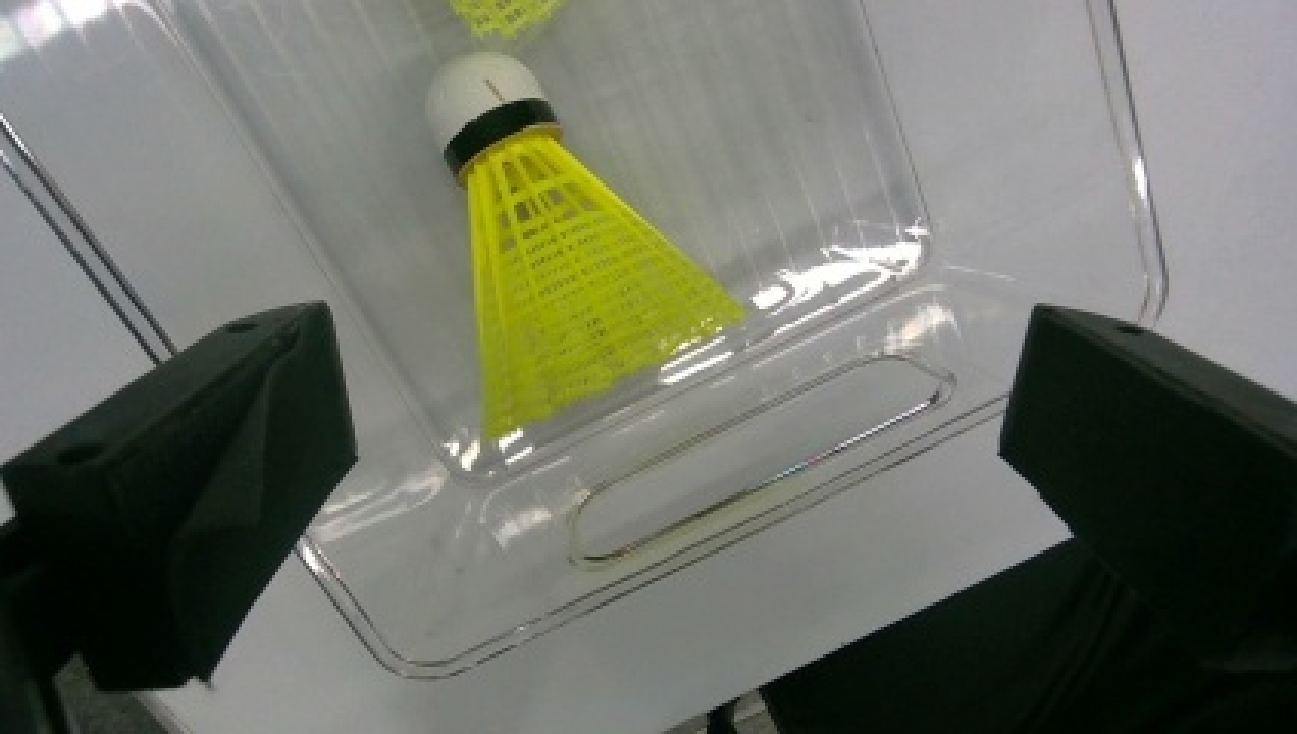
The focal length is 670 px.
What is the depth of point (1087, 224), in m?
0.196
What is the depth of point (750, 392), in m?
0.198
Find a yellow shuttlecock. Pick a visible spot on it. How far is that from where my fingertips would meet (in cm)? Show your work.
Where the fingertips would meet: at (678, 338), depth ≈ 10.8 cm
Yellow shuttlecock: at (598, 298), depth ≈ 14.2 cm
Ahead = object depth - fingertip depth = 14.2 - 10.8 = 3.4 cm
Right of the fingertips ≈ -1.6 cm
Down from the fingertips ≈ -1.0 cm
Straight-line distance = sqrt(ahead^2 + right^2 + down^2) = sqrt(3.4^2 + (-1.6)^2 + (-1.0)^2) = 3.9 cm
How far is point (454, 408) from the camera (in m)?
0.186
